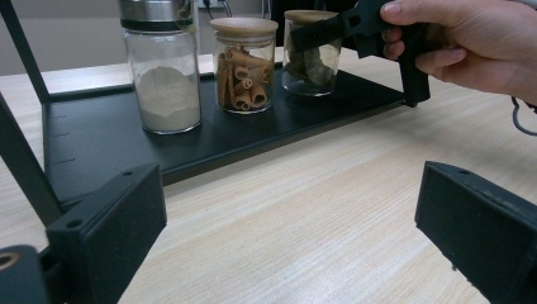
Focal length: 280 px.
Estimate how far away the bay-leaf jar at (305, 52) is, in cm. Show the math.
Physical size ≈ 6.5 cm
Endpoints: (284, 51), (339, 54)
Apparent size = √((339 − 284)² + (54 − 51)²) = 55 px
Depth = focal length × physical size / apparent size = 280 × 6.5 / 55 = 33.1 cm
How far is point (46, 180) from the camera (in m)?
0.14
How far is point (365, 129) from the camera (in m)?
0.29
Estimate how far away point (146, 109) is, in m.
0.24
